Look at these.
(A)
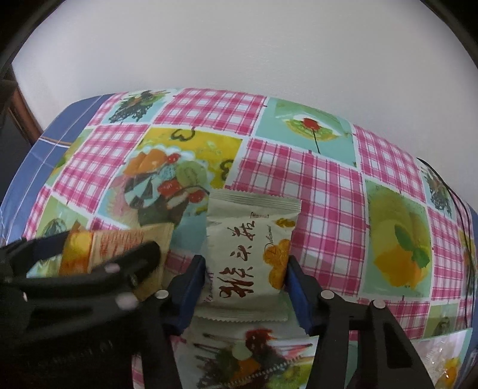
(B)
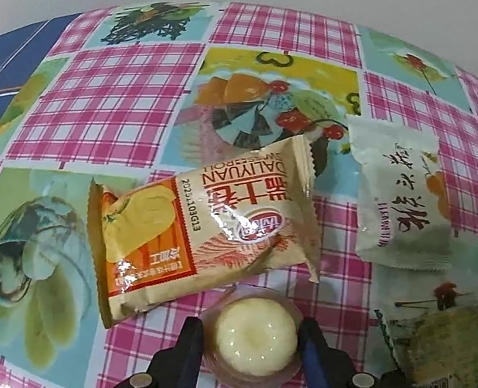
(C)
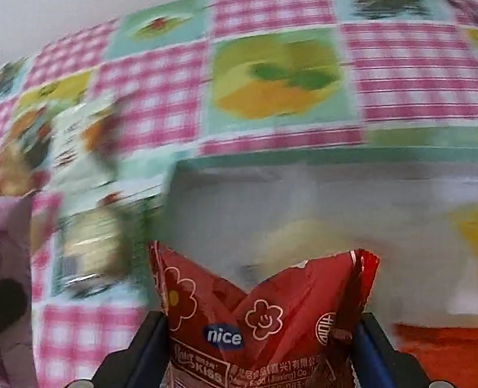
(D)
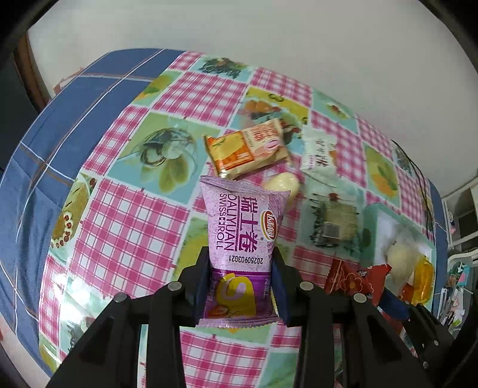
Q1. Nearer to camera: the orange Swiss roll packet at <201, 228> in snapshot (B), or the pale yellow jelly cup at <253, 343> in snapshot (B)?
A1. pale yellow jelly cup

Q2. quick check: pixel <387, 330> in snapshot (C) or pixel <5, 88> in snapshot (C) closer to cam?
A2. pixel <387, 330> in snapshot (C)

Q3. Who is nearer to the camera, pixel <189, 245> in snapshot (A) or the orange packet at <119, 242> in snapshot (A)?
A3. orange packet at <119, 242> in snapshot (A)

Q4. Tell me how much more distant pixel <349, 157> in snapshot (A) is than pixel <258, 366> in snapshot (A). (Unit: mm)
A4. 75

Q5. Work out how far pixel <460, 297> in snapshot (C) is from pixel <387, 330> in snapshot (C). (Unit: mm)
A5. 50

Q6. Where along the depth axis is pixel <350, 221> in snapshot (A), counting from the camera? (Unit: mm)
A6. 138

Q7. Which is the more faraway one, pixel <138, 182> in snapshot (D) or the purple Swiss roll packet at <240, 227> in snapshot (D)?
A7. pixel <138, 182> in snapshot (D)

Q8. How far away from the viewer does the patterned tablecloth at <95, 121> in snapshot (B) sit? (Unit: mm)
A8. 175

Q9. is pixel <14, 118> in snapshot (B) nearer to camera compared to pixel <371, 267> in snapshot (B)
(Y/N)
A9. N

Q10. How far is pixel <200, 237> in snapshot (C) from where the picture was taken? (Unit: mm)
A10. 234

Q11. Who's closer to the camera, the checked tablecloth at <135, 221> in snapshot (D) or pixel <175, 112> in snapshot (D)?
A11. checked tablecloth at <135, 221> in snapshot (D)

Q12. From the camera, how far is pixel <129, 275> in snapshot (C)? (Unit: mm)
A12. 230

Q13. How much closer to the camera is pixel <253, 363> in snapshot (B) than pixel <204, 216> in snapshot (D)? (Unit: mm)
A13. 106

